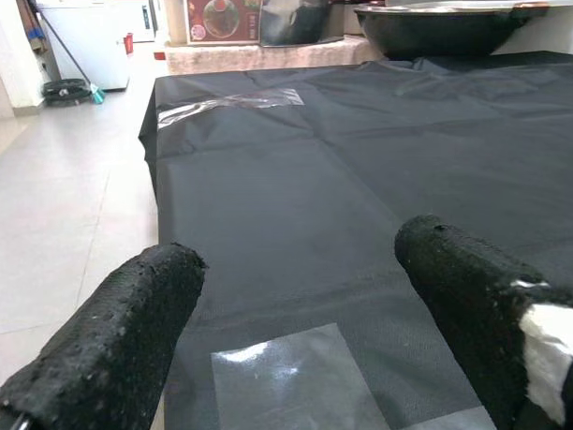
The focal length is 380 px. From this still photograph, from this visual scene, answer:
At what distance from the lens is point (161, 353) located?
76mm

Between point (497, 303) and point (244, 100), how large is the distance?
17.65 inches

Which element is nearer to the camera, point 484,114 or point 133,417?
point 133,417

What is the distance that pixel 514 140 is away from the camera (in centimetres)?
35.6

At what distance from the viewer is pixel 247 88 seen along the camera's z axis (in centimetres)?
54.2

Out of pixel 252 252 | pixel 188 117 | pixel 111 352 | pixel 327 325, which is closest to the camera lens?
pixel 111 352

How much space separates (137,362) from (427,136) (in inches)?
13.98

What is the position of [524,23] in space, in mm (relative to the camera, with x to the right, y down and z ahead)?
(455, -365, 731)

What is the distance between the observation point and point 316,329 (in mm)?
165

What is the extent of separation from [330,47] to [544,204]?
0.893m

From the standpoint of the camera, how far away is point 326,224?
0.237 meters

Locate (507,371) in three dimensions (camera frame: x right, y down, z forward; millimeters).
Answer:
(38, 27, 65)

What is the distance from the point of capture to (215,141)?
0.357m

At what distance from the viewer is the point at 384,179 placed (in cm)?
29.0

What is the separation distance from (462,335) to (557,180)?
0.272m

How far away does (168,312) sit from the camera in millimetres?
80

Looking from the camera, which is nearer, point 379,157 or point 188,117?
point 379,157

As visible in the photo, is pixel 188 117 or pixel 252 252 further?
pixel 188 117

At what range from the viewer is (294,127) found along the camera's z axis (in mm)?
389

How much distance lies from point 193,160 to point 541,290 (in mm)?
292

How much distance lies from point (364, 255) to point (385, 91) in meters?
0.362

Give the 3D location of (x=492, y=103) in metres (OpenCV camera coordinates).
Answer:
(0.249, -0.135, 0.464)

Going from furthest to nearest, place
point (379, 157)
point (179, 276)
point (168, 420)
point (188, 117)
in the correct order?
point (188, 117) > point (379, 157) > point (168, 420) > point (179, 276)
